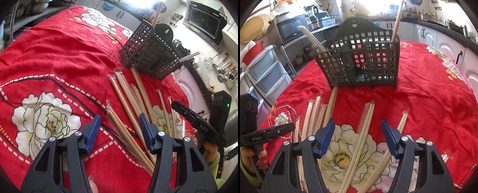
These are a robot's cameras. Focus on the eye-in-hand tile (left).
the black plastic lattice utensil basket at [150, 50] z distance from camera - 19 cm.
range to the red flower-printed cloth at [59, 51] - 13 cm.
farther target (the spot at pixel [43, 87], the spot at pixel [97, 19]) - The spot at pixel [97, 19].
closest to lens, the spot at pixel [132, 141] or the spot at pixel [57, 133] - The spot at pixel [57, 133].
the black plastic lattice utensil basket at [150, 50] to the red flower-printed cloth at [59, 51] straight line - 19 cm.
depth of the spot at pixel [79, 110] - 11 cm.
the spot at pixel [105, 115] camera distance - 13 cm.
